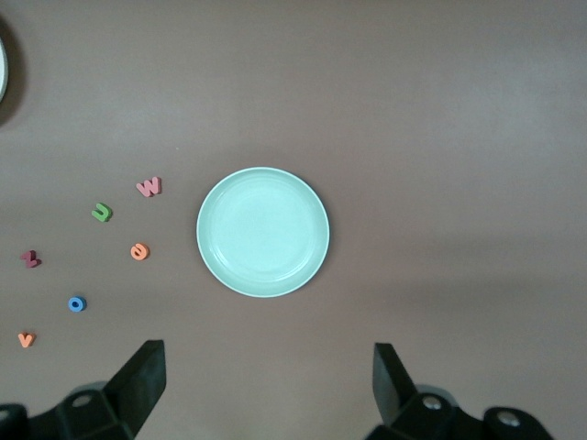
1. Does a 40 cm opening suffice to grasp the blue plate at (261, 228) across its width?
Yes
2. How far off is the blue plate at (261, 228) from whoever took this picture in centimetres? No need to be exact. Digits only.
55
